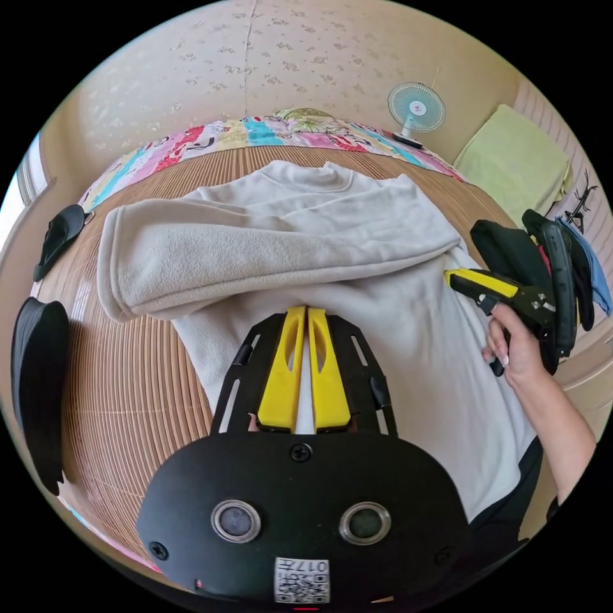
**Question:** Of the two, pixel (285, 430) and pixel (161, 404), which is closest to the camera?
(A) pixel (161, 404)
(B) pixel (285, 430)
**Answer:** (B)

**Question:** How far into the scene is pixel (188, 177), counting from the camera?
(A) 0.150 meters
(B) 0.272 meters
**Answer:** (B)

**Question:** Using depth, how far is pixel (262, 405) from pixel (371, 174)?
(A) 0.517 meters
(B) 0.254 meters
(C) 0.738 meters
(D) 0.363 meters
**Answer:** (A)

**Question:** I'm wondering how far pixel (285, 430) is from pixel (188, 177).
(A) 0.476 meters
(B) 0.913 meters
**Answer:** (A)

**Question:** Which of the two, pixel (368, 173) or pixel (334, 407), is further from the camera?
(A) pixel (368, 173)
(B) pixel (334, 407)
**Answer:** (A)

